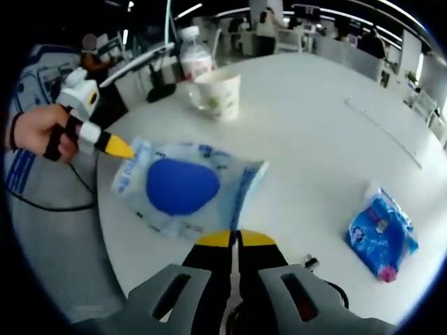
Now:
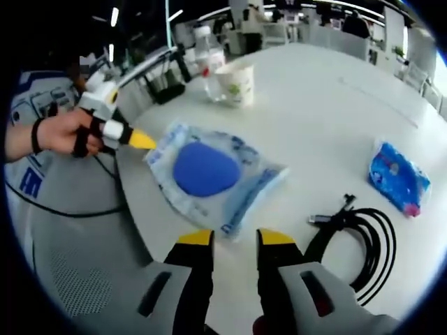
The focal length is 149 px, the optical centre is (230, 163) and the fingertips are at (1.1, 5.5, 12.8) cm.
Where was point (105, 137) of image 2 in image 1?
[80, 139]
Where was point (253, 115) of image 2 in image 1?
[236, 131]
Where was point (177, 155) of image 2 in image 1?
[146, 176]
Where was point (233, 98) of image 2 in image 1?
[212, 111]
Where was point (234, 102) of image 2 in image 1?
[213, 116]
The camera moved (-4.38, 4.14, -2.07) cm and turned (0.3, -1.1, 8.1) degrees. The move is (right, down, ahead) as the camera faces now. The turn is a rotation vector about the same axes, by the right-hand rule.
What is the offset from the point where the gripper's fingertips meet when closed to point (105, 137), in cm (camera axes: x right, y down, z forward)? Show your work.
Same point in image 1: (80, 139)
Lens distortion: too large to triangulate
Depth ≈ 17.6 cm
Right of the camera ≈ -20.7 cm
Down from the camera ≈ -4.3 cm
From the fingertips = (right, down, depth) - fingertips = (-20.7, -4.3, 17.6) - (1.1, 5.5, 12.8) = (-21.8, -9.8, 4.8) cm
If I closed now, would that point be between the fingertips? no
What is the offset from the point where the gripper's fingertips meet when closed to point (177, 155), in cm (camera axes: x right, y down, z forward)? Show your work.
Same point in image 1: (146, 176)
Lens distortion: too large to triangulate
Depth ≈ 22.9 cm
Right of the camera ≈ -8.6 cm
Down from the camera ≈ -1.3 cm
From the fingertips = (right, down, depth) - fingertips = (-8.6, -1.3, 22.9) - (1.1, 5.5, 12.8) = (-9.7, -6.8, 10.1) cm
If I closed now, would that point be between the fingertips? no
